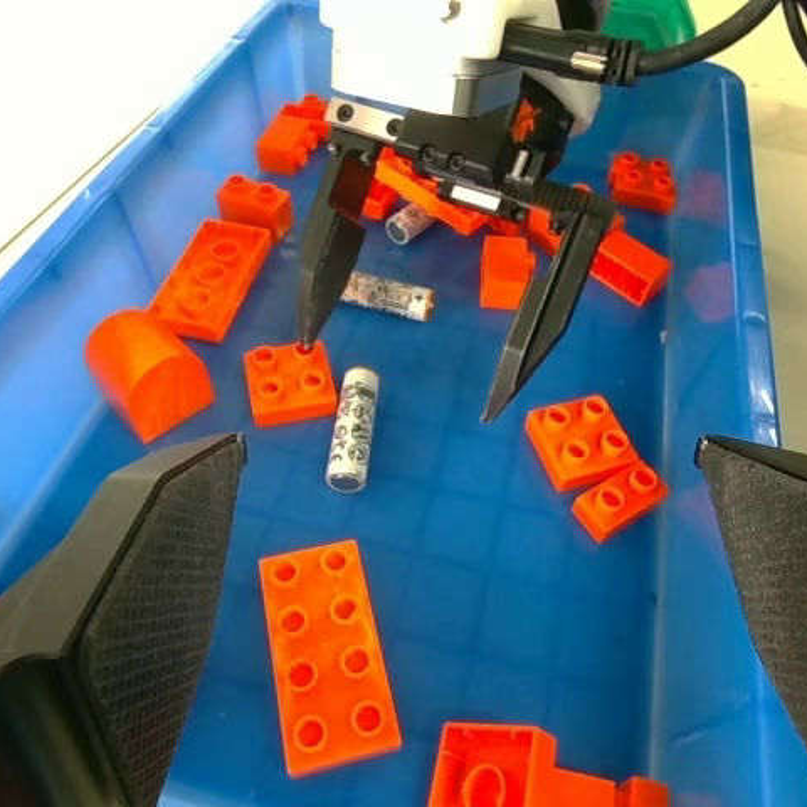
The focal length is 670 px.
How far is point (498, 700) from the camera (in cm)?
18.8
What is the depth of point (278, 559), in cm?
19.9
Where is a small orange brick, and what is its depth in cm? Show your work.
Pixel: (288, 380)
Endpoints: (249, 389), (332, 376)
Apparent size = √((332 − 249)² + (389 − 376)²) = 84 px
Actual size ≈ 3.1 cm
Depth = focal length × actual size / apparent size = 670 × 3.1 / 84 = 24.7 cm
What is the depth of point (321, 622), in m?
0.19
